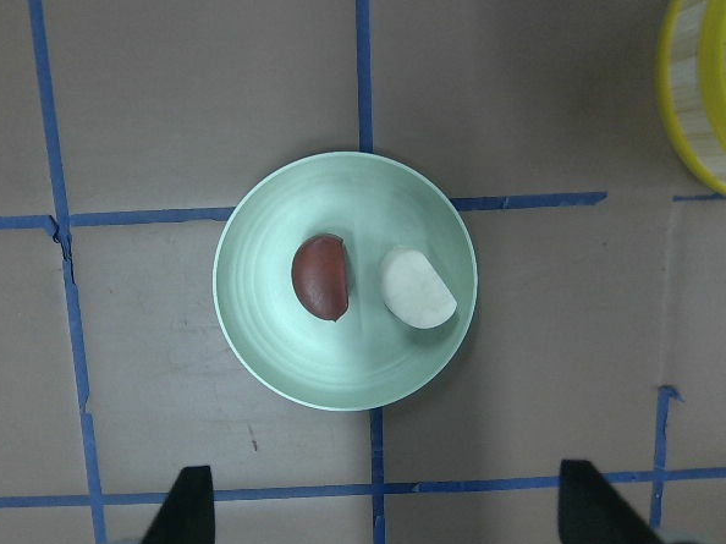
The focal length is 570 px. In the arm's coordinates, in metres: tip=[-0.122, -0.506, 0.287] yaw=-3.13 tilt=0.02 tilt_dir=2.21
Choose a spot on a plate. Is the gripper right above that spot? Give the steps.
Plate: at (366, 360)
Going straight down, the gripper lands at: (351, 299)
Gap right in the picture ≈ 0.010 m
Gap up in the picture ≈ -0.050 m
Picture right, in the arm's axes = (cos(yaw), sin(yaw)) = (cos(-3.13), sin(-3.13)) = (-1.000, -0.012)
Picture up, in the arm's axes = (-sin(yaw), cos(yaw)) = (0.012, -1.000)
Move = gap right × picture right + gap up × picture up = 0.010 × (-1.000, -0.012) + (-0.050) × (0.012, -1.000) = (-0.011, 0.050) m
Goal = tip + move = (-0.122, -0.506) + (-0.011, 0.050) = (-0.133, -0.456) m
Length of the move = √((-0.011)² + 0.050²) = 0.051 m
Lined up (within 0.02 m)? 0.051 ≥ 0.02, so no
